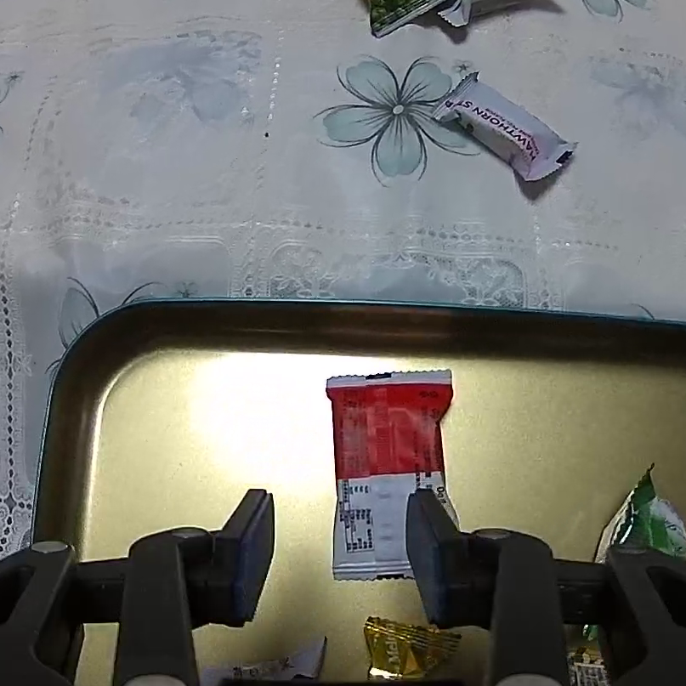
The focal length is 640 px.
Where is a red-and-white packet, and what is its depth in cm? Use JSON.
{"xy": [388, 457], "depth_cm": 22.8}
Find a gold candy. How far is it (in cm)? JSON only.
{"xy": [411, 643], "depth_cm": 20.8}
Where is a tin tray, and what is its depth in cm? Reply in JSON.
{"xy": [508, 317], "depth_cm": 22.4}
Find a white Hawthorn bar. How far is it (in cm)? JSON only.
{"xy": [508, 130], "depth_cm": 27.2}
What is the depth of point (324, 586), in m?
0.225
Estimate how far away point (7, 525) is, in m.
0.272
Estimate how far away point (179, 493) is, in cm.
23.4
